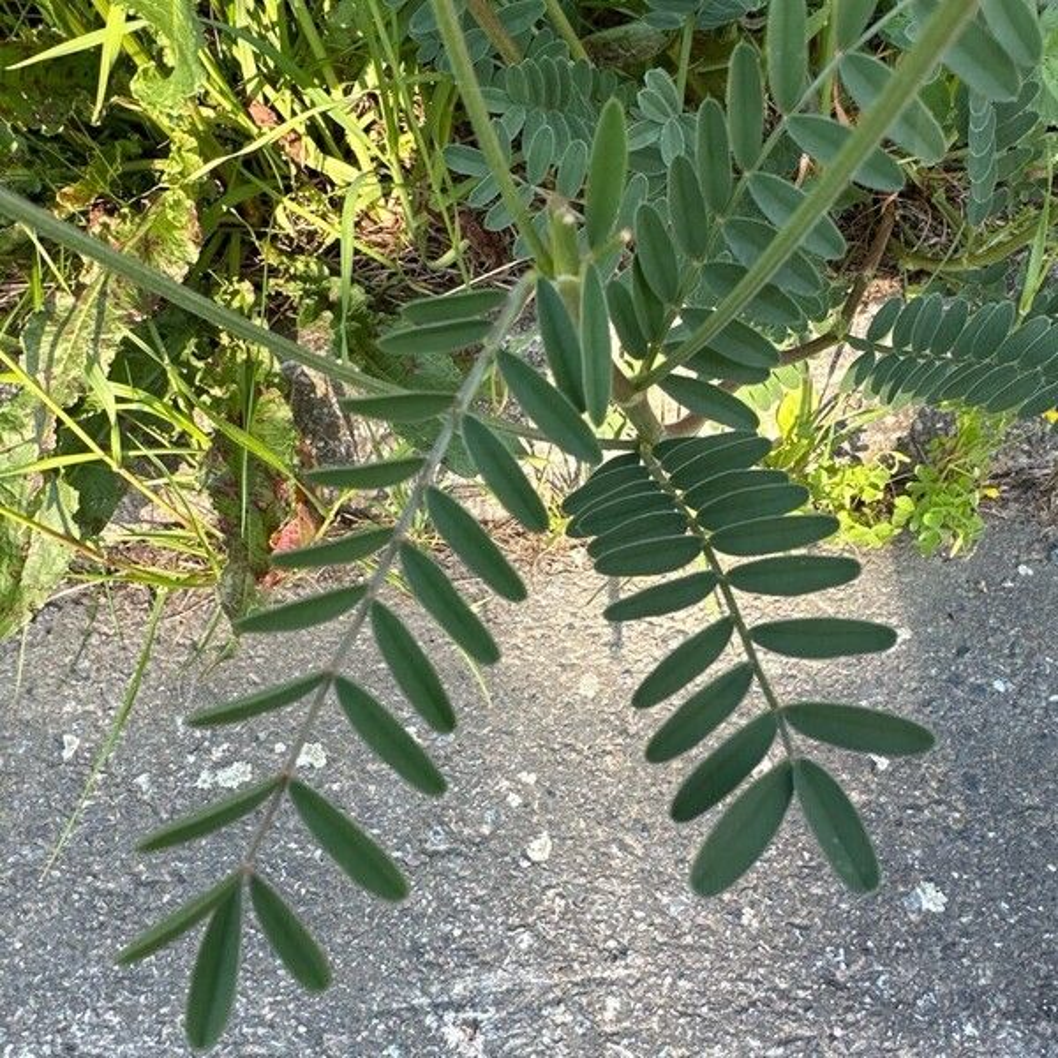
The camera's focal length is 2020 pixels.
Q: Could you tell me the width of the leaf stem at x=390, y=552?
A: It measures about 0.2 cm.
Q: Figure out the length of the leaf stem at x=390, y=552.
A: It measures roughly 11.9 cm.
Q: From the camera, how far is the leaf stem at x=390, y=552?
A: 36.0 cm, roughly.
